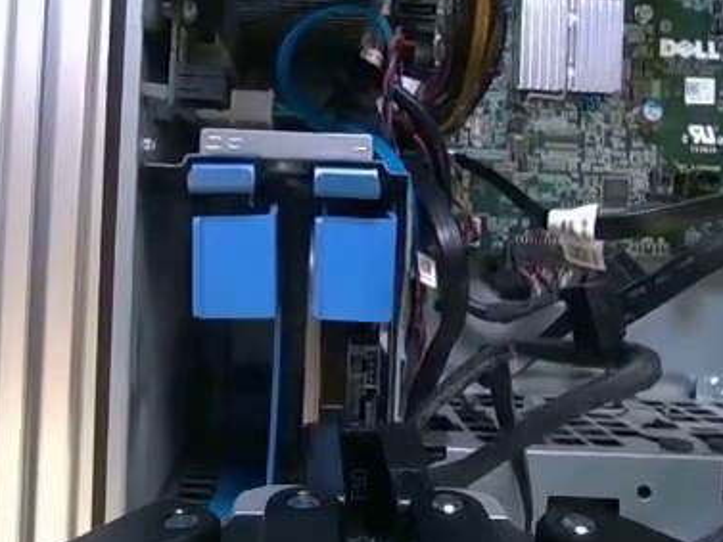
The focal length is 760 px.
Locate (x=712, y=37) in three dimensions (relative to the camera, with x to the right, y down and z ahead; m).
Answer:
(0.152, -0.102, 0.334)

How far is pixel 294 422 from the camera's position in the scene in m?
0.23

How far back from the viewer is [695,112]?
335 millimetres

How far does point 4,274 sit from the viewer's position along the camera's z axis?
33.6cm

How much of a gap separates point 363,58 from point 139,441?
5.67 inches

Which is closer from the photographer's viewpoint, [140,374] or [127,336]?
[127,336]

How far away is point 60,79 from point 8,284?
0.320ft

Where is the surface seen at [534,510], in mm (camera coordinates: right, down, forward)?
(56, 78, 257)

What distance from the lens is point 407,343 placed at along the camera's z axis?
0.830 feet

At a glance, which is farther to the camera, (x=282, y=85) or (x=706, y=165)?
(x=706, y=165)

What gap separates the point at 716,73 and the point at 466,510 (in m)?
0.28

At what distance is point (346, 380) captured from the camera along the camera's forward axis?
0.655 ft

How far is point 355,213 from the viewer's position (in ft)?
0.65

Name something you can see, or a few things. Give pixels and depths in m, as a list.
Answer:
- disk (261, 244): 0.191 m

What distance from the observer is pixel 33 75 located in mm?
333

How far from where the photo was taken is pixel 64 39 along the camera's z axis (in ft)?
1.10

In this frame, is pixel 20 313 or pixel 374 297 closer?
pixel 374 297

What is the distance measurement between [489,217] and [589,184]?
0.04 m
